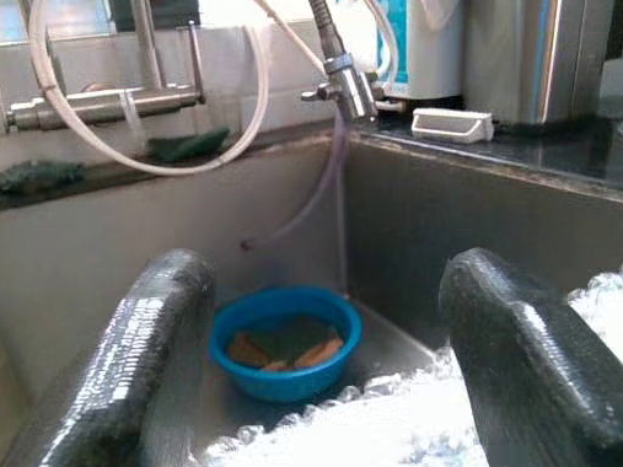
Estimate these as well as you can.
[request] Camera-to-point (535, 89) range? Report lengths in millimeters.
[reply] about 458 mm
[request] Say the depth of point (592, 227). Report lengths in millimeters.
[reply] about 338 mm
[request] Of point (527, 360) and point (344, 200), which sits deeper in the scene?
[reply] point (344, 200)
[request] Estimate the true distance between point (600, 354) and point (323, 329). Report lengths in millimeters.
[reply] about 488 mm
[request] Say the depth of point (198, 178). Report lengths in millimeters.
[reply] about 503 mm
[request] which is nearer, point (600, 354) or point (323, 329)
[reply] point (600, 354)
